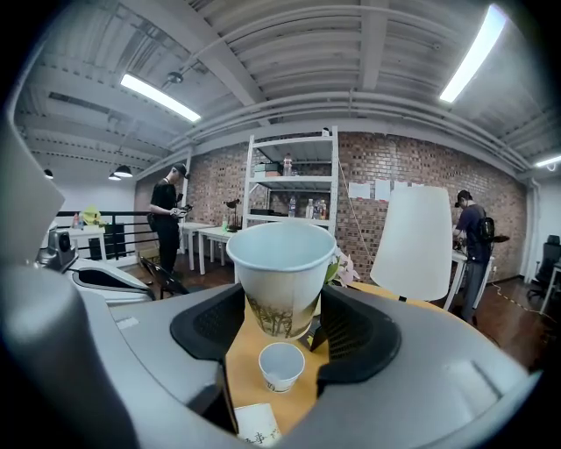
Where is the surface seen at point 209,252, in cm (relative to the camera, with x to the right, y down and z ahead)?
(-153.9, 64.7, 251.1)

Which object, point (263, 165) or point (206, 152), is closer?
point (263, 165)

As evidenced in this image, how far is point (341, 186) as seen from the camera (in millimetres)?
1681

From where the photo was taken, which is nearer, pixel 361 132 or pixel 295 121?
pixel 361 132

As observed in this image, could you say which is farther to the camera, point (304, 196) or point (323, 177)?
point (304, 196)

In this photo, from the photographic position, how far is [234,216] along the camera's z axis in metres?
2.259

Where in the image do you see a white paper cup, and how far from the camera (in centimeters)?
[280, 273], 5.6 centimeters

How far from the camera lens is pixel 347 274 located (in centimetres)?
29.5

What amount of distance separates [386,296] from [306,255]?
62.5 centimetres

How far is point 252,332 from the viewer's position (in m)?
0.285

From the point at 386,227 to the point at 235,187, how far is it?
2.362 meters

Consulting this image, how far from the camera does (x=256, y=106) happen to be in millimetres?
1487

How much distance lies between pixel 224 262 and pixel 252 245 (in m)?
2.550

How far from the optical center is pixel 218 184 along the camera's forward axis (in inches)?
93.47

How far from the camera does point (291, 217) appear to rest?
4.275 ft

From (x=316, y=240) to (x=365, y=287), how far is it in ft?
2.146

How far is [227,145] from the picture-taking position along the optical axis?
2.299 meters

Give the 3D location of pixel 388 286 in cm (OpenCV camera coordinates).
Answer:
(16.9, 10.4, 16.4)
